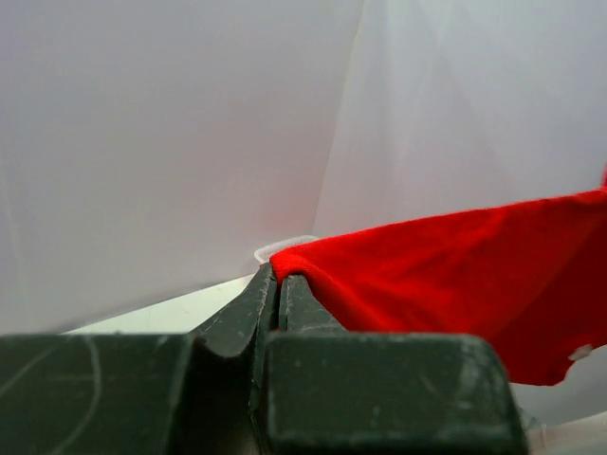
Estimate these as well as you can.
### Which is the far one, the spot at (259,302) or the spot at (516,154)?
the spot at (516,154)

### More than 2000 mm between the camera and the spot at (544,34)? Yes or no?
no

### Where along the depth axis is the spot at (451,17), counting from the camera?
around 818 mm

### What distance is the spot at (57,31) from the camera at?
around 599 mm

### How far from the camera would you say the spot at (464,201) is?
around 880 mm

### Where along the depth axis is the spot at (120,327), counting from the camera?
around 891 mm

